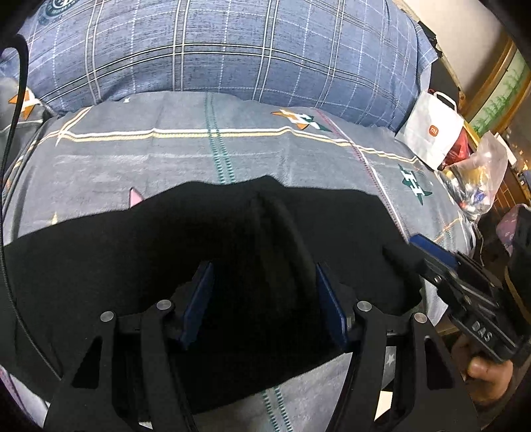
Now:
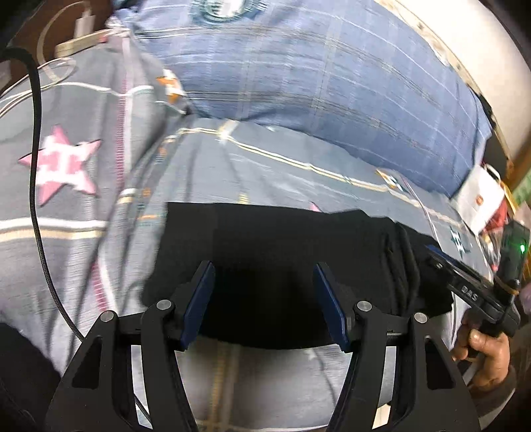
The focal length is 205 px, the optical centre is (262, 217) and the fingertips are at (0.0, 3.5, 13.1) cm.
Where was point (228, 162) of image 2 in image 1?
[51, 169]
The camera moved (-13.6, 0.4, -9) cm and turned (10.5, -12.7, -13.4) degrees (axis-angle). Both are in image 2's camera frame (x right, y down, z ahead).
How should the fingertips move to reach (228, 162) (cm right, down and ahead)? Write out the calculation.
In image 1: (51, 169)
Lens distortion: too large to triangulate
Depth ≈ 28.3 cm
Right of the camera ≈ -4.8 cm
Down from the camera ≈ -7.9 cm
From the fingertips = (right, down, depth) − fingertips = (-4.8, -7.9, 28.3) − (0.0, 3.5, 13.1) = (-4.8, -11.4, 15.2) cm
Between the fingers? no
